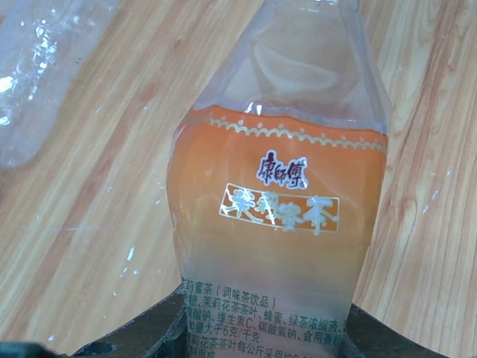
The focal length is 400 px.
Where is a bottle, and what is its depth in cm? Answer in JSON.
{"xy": [278, 165], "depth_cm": 7.9}
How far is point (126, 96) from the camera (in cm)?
31.1
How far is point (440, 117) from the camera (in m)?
0.250
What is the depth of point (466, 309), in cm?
20.6
